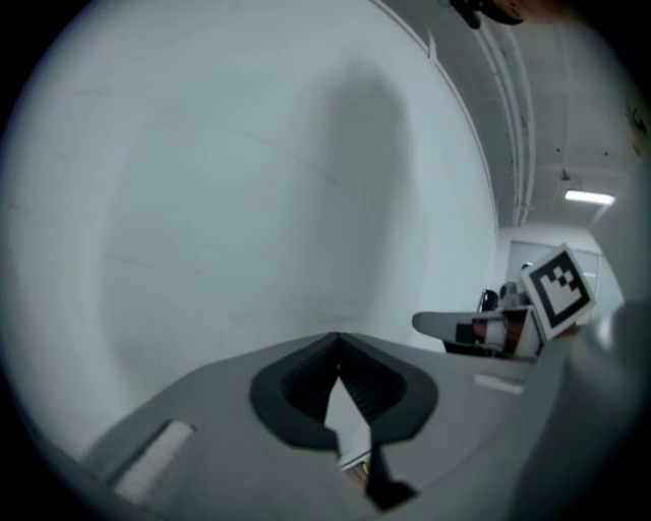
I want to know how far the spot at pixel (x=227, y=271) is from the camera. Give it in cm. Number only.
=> 15.6
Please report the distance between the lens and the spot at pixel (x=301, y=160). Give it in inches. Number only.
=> 7.1
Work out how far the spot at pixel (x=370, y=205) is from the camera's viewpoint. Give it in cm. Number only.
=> 25.1
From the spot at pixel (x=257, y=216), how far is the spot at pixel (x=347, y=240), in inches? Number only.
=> 5.3
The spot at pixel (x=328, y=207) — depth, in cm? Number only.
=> 21.1
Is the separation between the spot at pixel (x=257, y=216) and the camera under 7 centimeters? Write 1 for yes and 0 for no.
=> 0
